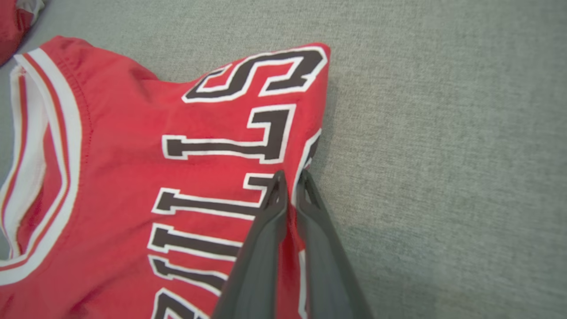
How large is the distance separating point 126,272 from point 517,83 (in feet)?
0.734

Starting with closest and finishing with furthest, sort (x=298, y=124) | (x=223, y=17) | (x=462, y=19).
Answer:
(x=298, y=124) < (x=462, y=19) < (x=223, y=17)

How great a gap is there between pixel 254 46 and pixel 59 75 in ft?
0.429

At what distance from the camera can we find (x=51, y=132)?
0.424 feet

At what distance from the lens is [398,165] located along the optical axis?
10.6 centimetres

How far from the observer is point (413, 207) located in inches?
3.96

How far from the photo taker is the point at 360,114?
11.7cm

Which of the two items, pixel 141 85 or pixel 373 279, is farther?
pixel 141 85

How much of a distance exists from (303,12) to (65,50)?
0.169 metres

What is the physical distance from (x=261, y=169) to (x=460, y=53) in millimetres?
122

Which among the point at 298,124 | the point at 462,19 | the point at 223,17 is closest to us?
the point at 298,124

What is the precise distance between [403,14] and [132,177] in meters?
0.185

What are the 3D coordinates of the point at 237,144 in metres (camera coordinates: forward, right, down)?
(0.106, -0.022, -0.007)

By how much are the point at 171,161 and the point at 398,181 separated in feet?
0.384

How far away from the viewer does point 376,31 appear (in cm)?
12.9

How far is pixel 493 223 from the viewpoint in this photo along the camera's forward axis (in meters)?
0.091

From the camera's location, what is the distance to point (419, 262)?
9.5cm

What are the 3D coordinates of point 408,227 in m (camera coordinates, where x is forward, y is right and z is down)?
(0.099, 0.057, 0.032)

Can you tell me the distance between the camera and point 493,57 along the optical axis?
0.108 metres

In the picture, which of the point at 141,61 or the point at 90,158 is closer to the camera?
the point at 90,158

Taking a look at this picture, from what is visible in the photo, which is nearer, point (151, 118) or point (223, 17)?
point (151, 118)

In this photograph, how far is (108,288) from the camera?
117 mm

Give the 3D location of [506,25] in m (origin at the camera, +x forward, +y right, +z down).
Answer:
(0.112, 0.121, -0.073)
